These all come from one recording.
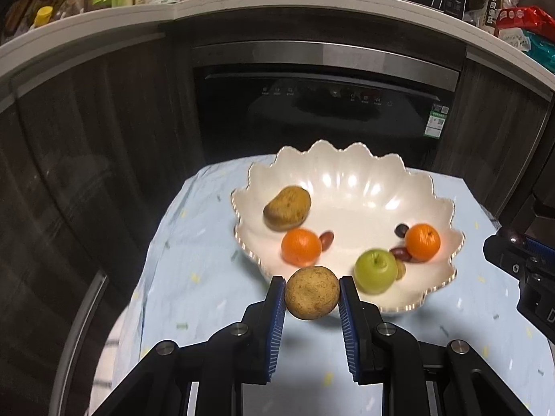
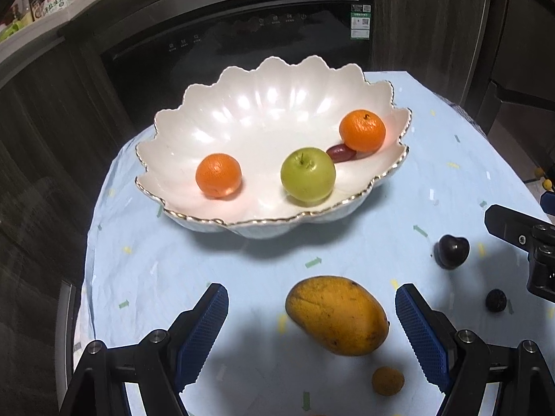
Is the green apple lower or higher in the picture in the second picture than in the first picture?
higher
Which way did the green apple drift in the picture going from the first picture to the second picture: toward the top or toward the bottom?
toward the top
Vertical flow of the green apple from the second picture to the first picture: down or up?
down
